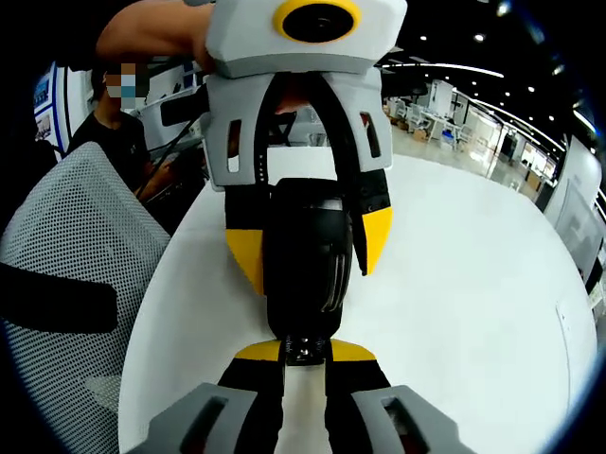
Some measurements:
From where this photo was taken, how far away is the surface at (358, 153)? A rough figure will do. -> 97 mm.
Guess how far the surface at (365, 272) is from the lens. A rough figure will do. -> I'd say 129 mm.
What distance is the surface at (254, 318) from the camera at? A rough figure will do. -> Around 140 mm.
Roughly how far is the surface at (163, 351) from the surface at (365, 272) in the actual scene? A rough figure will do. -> Somewhere around 164 mm.
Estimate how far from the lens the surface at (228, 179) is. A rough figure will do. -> The camera is 93 mm from the surface at (228, 179).
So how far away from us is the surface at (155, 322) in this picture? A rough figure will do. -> That's 124 mm.
